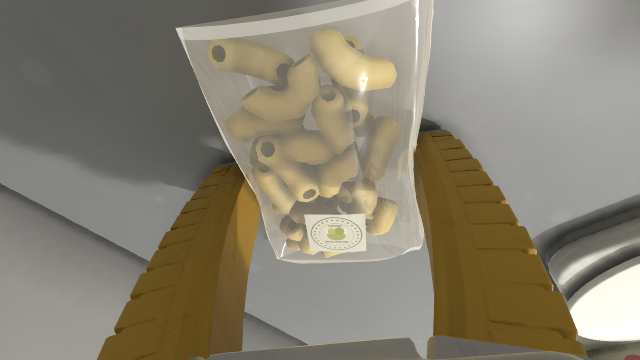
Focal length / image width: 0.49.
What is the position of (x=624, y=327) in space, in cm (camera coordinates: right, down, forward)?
(21.4, 10.3, 22.8)

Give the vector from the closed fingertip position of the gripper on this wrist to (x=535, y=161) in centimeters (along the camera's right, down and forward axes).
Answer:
(10.9, -0.7, 0.5)

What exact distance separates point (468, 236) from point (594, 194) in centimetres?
16.2

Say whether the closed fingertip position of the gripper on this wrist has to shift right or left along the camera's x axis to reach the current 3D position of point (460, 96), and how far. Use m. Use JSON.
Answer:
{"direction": "right", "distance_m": 0.058}

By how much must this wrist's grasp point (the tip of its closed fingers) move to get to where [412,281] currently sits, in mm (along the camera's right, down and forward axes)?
(64, 80, 80)

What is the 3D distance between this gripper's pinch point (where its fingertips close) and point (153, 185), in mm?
101

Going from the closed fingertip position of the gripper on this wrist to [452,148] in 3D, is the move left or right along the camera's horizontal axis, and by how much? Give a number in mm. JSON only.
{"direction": "right", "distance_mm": 48}

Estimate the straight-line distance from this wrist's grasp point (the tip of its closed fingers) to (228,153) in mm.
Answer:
55

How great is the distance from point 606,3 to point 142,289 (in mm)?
188

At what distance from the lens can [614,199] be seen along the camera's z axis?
192 mm

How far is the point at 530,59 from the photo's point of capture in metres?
0.138

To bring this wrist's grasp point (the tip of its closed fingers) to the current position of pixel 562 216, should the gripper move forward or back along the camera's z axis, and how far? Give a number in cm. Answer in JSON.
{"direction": "forward", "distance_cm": 3.3}

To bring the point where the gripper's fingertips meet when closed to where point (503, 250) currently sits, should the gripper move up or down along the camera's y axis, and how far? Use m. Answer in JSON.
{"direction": "down", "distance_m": 0.019}

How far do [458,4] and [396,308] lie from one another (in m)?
0.232

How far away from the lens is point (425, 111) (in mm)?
154

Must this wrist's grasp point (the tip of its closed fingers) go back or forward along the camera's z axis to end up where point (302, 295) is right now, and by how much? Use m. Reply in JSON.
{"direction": "forward", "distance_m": 0.093}

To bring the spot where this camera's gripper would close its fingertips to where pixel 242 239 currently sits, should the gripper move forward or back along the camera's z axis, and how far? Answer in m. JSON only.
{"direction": "back", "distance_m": 0.039}

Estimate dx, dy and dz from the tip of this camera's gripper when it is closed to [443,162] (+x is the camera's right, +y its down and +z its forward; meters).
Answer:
(0.040, -0.004, -0.045)

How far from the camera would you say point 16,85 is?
144mm

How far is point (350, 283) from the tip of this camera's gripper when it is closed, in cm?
11.7
